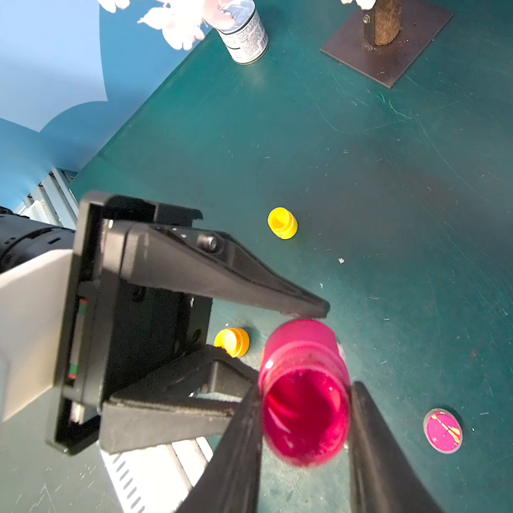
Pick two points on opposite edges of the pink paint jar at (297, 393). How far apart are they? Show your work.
Actual size ~ 2.6 cm
Edge pixels: (260, 393), (348, 393)
Size in the image = 348 - 260 = 88 px
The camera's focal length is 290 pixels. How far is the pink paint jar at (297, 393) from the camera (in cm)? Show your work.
Distance = focal length * actual size / size in the image = 290 * 2.6 / 88 = 8.6 cm
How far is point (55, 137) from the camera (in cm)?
53.5
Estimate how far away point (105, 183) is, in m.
0.531
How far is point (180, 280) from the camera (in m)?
0.112
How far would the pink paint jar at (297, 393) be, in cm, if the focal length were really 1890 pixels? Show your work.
Distance = focal length * actual size / size in the image = 1890 * 2.6 / 88 = 55.8 cm
